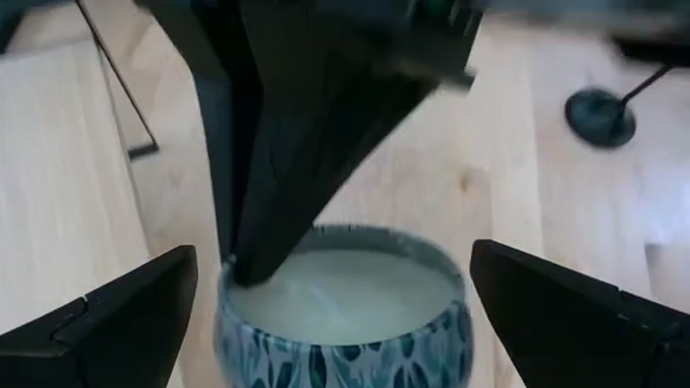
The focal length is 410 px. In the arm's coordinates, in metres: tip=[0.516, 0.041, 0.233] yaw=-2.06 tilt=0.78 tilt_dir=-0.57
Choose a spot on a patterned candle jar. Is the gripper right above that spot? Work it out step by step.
Patterned candle jar: at (342, 319)
Going straight down, the gripper lands at: (327, 262)
Gap right in the image: about 0.001 m
Gap up in the image: about -0.017 m
Image right, in the arm's axes = (cos(yaw), sin(yaw)) = (cos(-2.06), sin(-2.06)) = (-0.470, -0.883)
Image up, in the arm's axes = (-sin(yaw), cos(yaw)) = (0.883, -0.470)
Move = gap right * image right + gap up * image up = 0.001 * (-0.470, -0.883) + (-0.017) * (0.883, -0.470) = (-0.015, 0.007) m
Target = tip + move = (0.516, 0.041) + (-0.015, 0.007) = (0.501, 0.048) m
Distance to move = sqrt((-0.015)^2 + 0.007^2) = 0.017 m
Lined up (within 0.02 m)? 0.017 < 0.02, so yes
